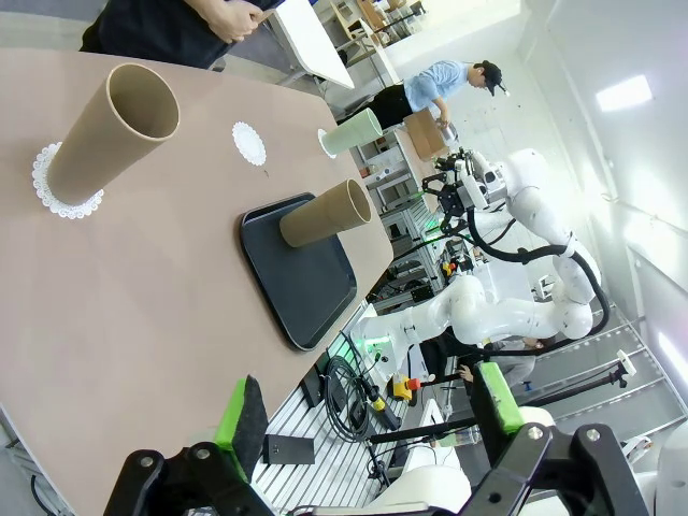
Question: Distance between the surface at <638, 389> and the surface at <276, 246> please
(A) 186 centimetres (B) 385 centimetres
Answer: B

Question: Give me the depth of the surface at <309, 123>.
(A) 104 centimetres (B) 44 centimetres (C) 160 centimetres (D) 67 centimetres
Answer: A

Question: The surface at <540, 286> closer than 600 centimetres to the lens?
(A) No (B) Yes
Answer: B

Question: Is the surface at <329, 54> less than 81 centimetres from the camera?
(A) No (B) Yes
Answer: A

Question: How far into the scene is the surface at <276, 246>, counting from the camera?
(A) 103 centimetres (B) 70 centimetres
Answer: B

Question: camera to the surface at <392, 216> distance pls
(A) 609 centimetres (B) 1335 centimetres (C) 278 centimetres
Answer: C

Question: Which sits closer to the camera, the surface at <638, 389> or the surface at <53, 36>, in this frame?
(A) the surface at <638, 389> (B) the surface at <53, 36>
Answer: B

Question: Now find how far the surface at <392, 216> is from the surface at <53, 36>.
(A) 156 centimetres (B) 239 centimetres
Answer: B

